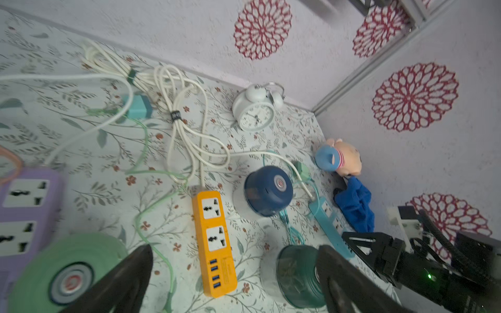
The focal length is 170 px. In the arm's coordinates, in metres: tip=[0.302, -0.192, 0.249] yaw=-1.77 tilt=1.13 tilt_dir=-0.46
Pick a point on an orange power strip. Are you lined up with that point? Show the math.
Orange power strip: pixel (214, 244)
Where the gripper would land if lowered vertically: (161, 271)
Error right in the image: about 0.070 m
Error up in the image: about 0.037 m
Image right, in the arm's axes = (cos(yaw), sin(yaw)) = (cos(-1.77), sin(-1.77)) = (-0.198, -0.980)
Image up, in the arm's axes = (-sin(yaw), cos(yaw)) = (0.980, -0.198)
Move = error right * image right + error up * image up = 0.070 * (-0.198, -0.980) + 0.037 * (0.980, -0.198) = (0.022, -0.076) m
Goal = tip + move = (0.302, -0.192) + (0.022, -0.076) = (0.324, -0.268) m
Length of the move = sqrt(0.022^2 + (-0.076)^2) = 0.079 m
Lined up (within 0.02 m)? 0.079 >= 0.02, so no
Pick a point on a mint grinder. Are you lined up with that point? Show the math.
Mint grinder: pixel (61, 273)
Where the gripper would land if lowered vertically: (161, 271)
Error right in the image: about -0.096 m
Error up in the image: about -0.007 m
Image right, in the arm's axes = (cos(yaw), sin(yaw)) = (cos(-1.77), sin(-1.77)) = (-0.198, -0.980)
Image up, in the arm's axes = (-sin(yaw), cos(yaw)) = (0.980, -0.198)
Move = error right * image right + error up * image up = -0.096 * (-0.198, -0.980) + (-0.007) * (0.980, -0.198) = (0.012, 0.095) m
Goal = tip + move = (0.302, -0.192) + (0.012, 0.095) = (0.314, -0.097) m
Length of the move = sqrt(0.012^2 + 0.095^2) = 0.096 m
Lined up (within 0.02 m)? 0.096 >= 0.02, so no
